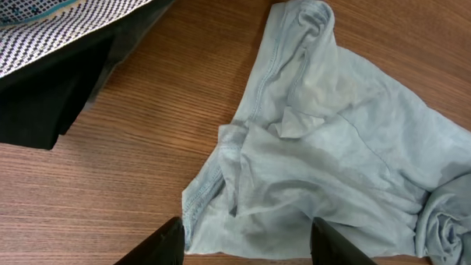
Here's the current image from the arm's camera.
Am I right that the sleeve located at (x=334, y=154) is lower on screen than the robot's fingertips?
no
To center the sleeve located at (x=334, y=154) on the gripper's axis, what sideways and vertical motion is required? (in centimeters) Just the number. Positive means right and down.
[+8.5, +5.2]
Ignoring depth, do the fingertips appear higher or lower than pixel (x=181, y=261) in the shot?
higher
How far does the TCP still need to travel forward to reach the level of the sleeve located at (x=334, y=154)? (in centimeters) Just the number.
15.1
